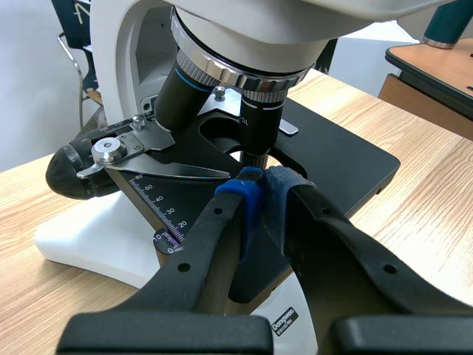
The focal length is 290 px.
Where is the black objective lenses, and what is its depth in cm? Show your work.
Position in the image: (193, 89)
Edges: (163, 85), (200, 108)
Apparent size = √((200 − 163)² + (108 − 85)²) = 44 px
Real size ≈ 2.1 cm
Distance = focal length × real size ÷ apparent size = 290 × 2.1 ÷ 44 = 13.8 cm
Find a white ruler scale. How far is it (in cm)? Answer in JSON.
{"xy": [159, 208], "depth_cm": 13.9}
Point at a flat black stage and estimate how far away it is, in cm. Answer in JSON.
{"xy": [332, 155], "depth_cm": 17.7}
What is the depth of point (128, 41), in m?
0.174
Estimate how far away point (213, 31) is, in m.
0.104
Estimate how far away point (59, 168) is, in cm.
22.1
